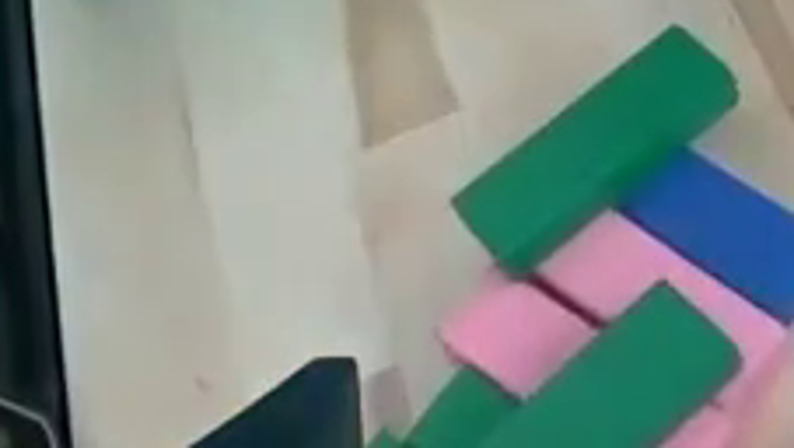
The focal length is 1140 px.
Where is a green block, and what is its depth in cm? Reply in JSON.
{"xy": [666, 92], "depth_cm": 28.4}
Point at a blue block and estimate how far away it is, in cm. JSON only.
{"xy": [729, 229], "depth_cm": 27.4}
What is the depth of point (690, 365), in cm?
24.6
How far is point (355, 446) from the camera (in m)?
0.095
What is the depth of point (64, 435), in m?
0.313
